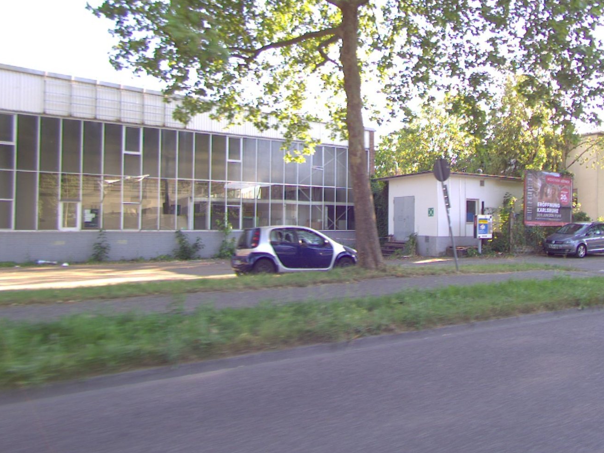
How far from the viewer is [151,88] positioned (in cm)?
2322

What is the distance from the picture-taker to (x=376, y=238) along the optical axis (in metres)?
11.5

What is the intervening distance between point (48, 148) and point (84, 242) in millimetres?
4330

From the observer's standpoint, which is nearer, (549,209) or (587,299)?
(587,299)

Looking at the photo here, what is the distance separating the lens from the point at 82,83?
2198 centimetres

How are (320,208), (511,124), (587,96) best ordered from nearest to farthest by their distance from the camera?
(587,96) < (320,208) < (511,124)

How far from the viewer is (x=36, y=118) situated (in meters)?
21.3

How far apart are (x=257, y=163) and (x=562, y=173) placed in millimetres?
16160

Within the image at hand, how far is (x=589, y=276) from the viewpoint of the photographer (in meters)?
8.35

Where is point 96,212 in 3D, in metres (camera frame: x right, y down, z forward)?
(-9.51, -0.65, 22.46)

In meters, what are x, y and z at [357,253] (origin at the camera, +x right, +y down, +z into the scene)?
(1.37, 0.63, 11.09)

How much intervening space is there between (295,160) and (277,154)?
119 cm

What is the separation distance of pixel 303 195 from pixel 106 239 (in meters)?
11.4

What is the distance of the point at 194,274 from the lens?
843 centimetres

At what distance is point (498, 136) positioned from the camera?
32.4 metres

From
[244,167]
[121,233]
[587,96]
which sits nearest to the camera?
[587,96]

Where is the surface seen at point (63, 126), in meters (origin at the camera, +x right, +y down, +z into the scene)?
(-12.18, -4.98, 24.81)

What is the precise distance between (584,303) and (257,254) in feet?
25.0

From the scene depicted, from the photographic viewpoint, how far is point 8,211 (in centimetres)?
2103

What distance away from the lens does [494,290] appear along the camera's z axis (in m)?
7.14

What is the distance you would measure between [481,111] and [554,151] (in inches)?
889

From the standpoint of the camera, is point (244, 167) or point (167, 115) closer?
point (167, 115)

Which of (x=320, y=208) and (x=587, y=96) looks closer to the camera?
(x=587, y=96)
